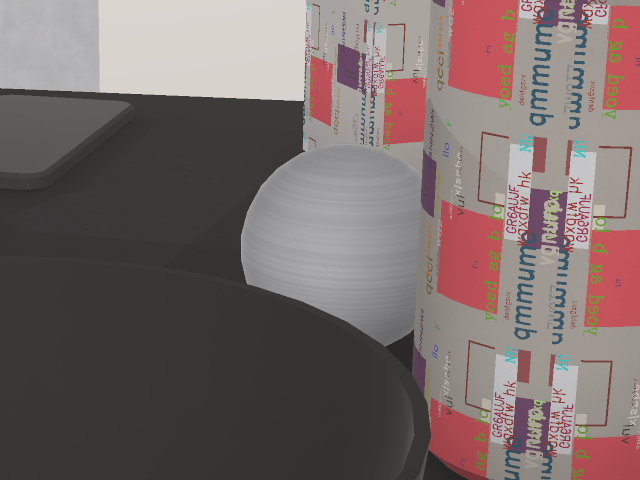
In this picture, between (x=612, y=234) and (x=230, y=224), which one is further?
(x=230, y=224)

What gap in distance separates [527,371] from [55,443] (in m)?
0.12

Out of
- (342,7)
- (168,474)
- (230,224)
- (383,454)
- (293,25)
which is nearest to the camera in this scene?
(383,454)

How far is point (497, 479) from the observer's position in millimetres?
388

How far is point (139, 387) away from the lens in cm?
35.8

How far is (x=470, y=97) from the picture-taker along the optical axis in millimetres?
369

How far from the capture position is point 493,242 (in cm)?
37.3

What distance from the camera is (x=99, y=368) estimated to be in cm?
36.1

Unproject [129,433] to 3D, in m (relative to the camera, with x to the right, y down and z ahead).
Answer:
(-0.045, 0.045, 0.356)

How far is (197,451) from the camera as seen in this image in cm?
34.8

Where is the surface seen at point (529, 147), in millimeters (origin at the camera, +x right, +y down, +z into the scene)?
(50, -22, 361)

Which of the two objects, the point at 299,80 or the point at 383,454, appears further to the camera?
the point at 299,80

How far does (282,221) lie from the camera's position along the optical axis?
1.498ft

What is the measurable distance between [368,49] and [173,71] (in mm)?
1353

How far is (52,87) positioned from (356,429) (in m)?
3.88

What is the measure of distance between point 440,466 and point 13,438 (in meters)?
0.12

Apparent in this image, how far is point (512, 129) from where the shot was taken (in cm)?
36.2
